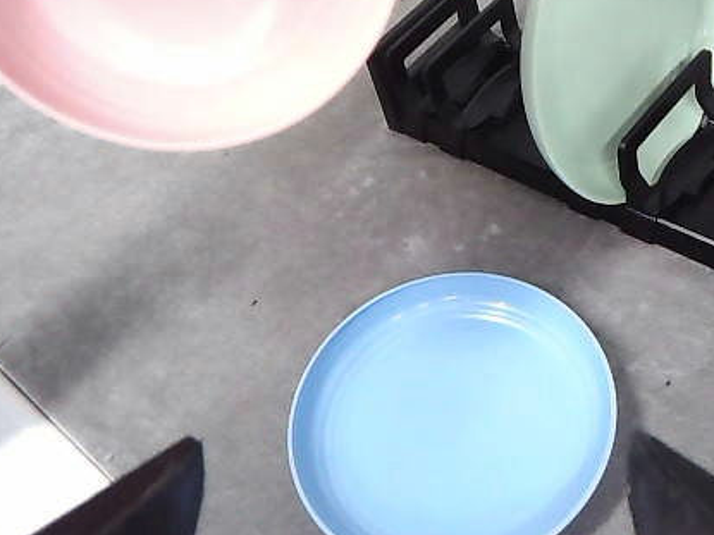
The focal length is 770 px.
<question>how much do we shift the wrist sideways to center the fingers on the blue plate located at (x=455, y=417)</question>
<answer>25 mm to the right.</answer>
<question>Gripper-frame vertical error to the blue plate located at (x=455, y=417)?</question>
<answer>It's 182 mm down in the gripper's frame.</answer>
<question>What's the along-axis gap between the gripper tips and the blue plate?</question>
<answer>309 mm ahead.</answer>
